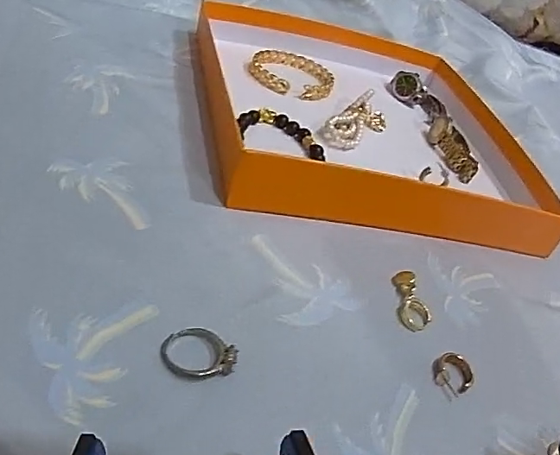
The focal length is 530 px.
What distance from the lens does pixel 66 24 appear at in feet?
1.077

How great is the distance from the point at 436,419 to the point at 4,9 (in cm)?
36.8

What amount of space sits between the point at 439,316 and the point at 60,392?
0.160m

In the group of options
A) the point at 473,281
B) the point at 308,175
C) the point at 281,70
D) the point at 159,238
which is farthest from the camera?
the point at 281,70

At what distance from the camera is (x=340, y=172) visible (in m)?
0.232

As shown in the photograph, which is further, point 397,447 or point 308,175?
point 308,175

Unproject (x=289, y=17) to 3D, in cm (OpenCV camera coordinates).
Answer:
(1.1, -16.0, 38.4)

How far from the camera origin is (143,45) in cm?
34.2

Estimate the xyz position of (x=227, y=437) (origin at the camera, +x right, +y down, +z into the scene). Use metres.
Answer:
(-0.015, 0.063, 0.152)

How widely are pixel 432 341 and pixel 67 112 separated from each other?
0.208 meters

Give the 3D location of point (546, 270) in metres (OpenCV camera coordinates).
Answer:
(0.162, 0.020, 0.292)

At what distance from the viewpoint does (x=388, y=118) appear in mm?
365

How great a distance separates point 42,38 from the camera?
0.310m

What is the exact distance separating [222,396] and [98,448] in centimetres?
6.3

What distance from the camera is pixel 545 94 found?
1.630 feet

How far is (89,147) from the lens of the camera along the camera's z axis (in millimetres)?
240

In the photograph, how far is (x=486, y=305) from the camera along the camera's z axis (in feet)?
0.802

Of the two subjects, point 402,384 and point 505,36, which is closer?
point 402,384

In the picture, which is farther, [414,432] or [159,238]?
[159,238]

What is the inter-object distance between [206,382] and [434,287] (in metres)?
0.125

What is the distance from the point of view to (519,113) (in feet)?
1.474

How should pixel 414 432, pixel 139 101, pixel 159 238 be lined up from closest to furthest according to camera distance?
pixel 414 432 < pixel 159 238 < pixel 139 101

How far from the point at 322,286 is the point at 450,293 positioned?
69 millimetres
